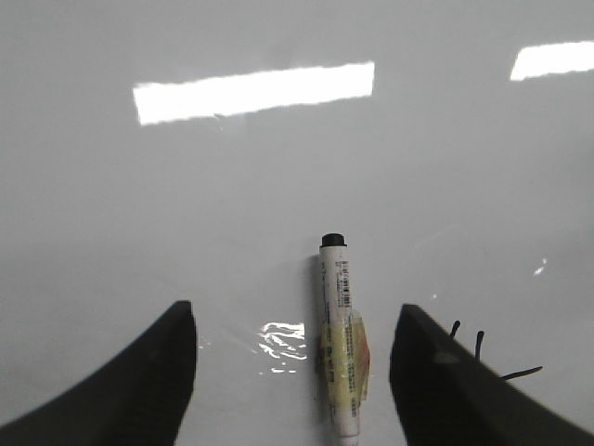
the point at [458, 412] vs the point at [414, 61] farther: The point at [414, 61]
proximity winner the point at [533, 374] vs the point at [44, 162]: The point at [44, 162]
lens-to-point at [332, 49] distance: 0.312 meters
depth to the point at [382, 55]: 0.321 meters
the point at [531, 147] distance from lens: 0.334 meters
Euclidean the point at [533, 374]–the point at [531, 147]: 0.157 meters
direct distance the point at [332, 49]–the point at [382, 55]: 0.037 meters
